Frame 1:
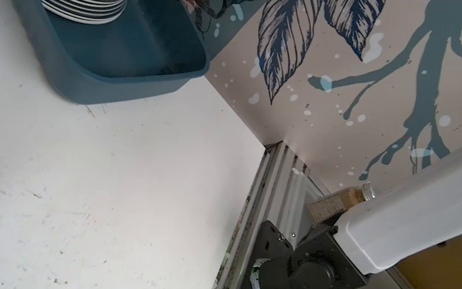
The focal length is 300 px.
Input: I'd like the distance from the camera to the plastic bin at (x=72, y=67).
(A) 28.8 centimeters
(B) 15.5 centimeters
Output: (A) 28.8 centimeters
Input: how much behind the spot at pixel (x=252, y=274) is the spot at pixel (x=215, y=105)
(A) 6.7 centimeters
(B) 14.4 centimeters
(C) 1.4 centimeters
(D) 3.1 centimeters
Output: (B) 14.4 centimeters
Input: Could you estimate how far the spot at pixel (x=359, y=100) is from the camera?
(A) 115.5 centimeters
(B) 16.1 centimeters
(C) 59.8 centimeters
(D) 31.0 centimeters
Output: (C) 59.8 centimeters
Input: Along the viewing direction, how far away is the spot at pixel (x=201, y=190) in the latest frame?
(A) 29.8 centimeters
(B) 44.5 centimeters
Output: (B) 44.5 centimeters
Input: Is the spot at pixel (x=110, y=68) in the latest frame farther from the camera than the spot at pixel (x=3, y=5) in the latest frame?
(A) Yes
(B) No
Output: (A) Yes
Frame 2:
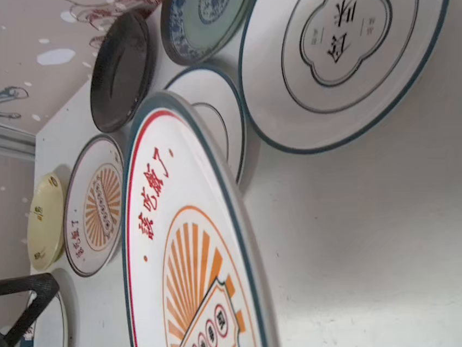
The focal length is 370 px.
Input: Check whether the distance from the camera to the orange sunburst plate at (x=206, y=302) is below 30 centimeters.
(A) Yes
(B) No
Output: (A) Yes
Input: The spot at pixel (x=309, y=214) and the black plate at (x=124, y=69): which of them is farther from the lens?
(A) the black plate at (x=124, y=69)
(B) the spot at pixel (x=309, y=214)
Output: (A) the black plate at (x=124, y=69)
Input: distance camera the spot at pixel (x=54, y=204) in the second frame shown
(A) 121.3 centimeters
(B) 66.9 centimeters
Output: (B) 66.9 centimeters
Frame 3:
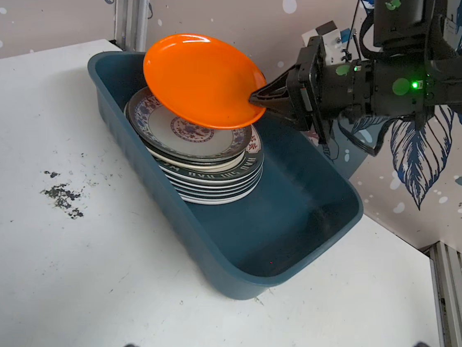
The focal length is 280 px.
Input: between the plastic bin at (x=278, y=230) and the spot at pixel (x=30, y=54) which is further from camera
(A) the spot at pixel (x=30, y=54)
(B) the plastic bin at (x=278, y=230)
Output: (A) the spot at pixel (x=30, y=54)
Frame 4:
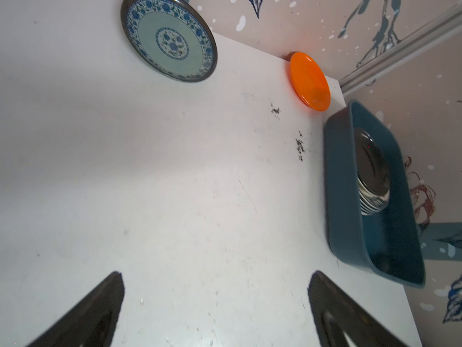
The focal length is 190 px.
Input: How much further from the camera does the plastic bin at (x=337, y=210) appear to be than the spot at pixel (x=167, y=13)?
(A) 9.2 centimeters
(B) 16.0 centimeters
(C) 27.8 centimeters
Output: (A) 9.2 centimeters
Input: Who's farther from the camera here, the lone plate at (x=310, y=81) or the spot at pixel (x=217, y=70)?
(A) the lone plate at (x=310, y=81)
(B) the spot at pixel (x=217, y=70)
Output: (A) the lone plate at (x=310, y=81)
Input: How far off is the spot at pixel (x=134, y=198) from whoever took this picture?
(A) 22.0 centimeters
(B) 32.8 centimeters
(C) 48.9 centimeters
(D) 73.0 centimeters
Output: (A) 22.0 centimeters
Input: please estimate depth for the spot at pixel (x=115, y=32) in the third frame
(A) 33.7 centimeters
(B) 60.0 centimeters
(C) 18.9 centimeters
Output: (B) 60.0 centimeters
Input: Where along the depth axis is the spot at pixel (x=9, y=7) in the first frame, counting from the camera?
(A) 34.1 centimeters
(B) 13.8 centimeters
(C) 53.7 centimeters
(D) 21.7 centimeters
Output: (A) 34.1 centimeters
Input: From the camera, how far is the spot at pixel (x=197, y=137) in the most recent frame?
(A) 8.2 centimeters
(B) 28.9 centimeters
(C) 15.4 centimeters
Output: (B) 28.9 centimeters
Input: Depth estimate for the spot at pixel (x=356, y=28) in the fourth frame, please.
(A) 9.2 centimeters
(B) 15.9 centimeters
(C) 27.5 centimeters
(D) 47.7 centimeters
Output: (D) 47.7 centimeters
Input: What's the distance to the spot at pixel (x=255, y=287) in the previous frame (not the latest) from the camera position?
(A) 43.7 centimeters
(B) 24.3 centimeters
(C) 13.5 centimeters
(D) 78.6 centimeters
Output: (B) 24.3 centimeters
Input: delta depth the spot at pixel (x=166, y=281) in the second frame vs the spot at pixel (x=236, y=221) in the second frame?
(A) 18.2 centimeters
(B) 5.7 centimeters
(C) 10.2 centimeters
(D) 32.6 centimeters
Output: (C) 10.2 centimeters
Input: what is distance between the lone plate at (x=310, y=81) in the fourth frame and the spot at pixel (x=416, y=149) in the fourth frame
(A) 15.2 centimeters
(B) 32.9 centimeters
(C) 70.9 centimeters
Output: (B) 32.9 centimeters
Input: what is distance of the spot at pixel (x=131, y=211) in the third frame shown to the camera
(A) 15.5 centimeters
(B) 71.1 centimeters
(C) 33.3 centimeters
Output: (C) 33.3 centimeters
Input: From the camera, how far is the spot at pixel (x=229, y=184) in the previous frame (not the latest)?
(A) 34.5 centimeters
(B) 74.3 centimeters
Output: (A) 34.5 centimeters
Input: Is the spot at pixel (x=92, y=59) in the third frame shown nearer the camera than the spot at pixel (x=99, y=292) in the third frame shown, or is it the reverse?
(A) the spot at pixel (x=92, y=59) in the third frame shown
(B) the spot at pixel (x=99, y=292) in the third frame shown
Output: (B) the spot at pixel (x=99, y=292) in the third frame shown
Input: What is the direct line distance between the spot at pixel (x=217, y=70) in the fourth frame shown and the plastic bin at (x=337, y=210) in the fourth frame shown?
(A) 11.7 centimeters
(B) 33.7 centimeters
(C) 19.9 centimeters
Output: (B) 33.7 centimeters
